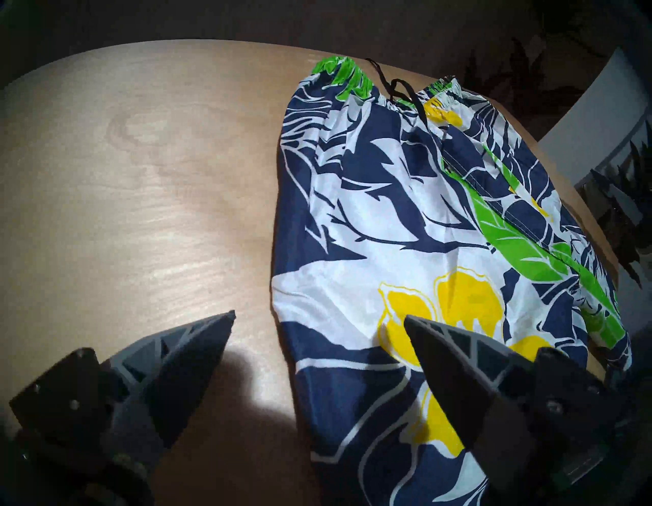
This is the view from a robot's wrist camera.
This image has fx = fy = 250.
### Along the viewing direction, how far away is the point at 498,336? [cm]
15.9 centimeters

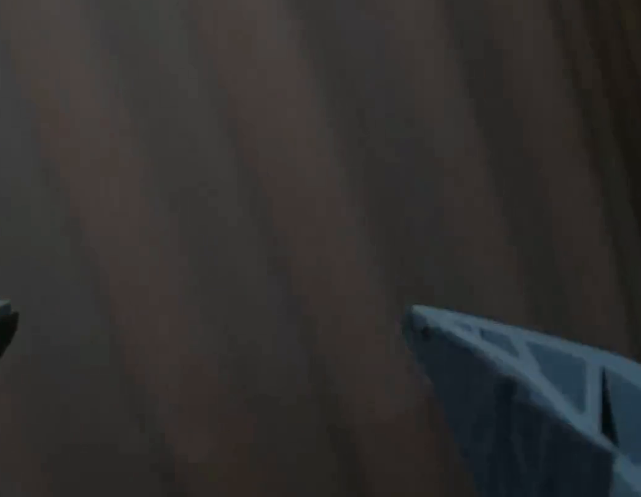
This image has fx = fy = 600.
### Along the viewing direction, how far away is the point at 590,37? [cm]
88.2 centimeters

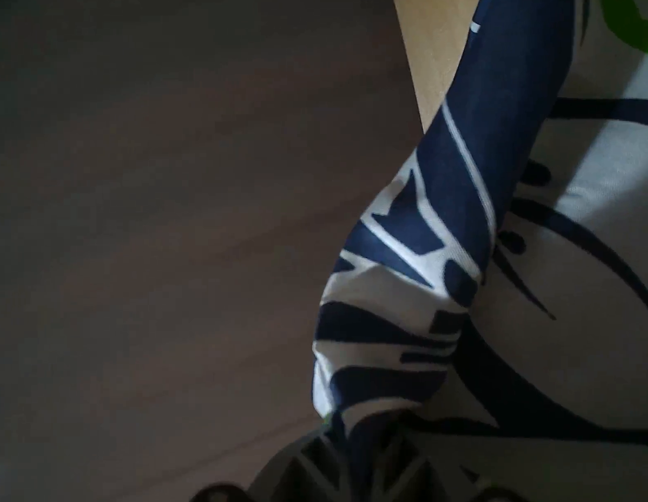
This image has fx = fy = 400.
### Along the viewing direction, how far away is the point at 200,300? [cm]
85.2 centimeters

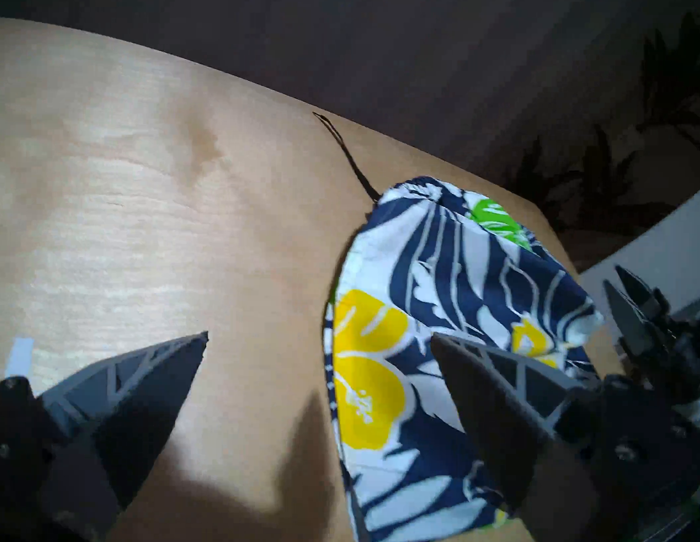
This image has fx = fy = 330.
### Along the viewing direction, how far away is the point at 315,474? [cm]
19.1 centimeters

